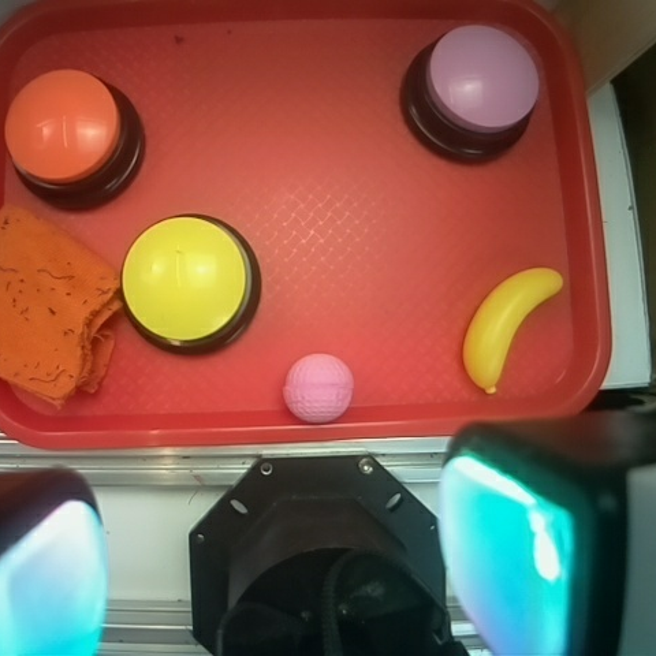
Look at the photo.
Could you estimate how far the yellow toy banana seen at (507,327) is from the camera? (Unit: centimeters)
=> Around 26.6 cm.
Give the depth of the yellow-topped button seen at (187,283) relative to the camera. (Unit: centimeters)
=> Around 24.9 cm.
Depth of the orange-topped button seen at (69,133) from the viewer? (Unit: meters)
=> Around 0.253 m.
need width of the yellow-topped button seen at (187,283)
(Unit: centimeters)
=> Around 7.9 cm.
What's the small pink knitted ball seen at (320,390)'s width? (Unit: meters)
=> Around 0.040 m.
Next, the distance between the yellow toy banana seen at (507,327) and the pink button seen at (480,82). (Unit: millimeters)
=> Around 149 mm.
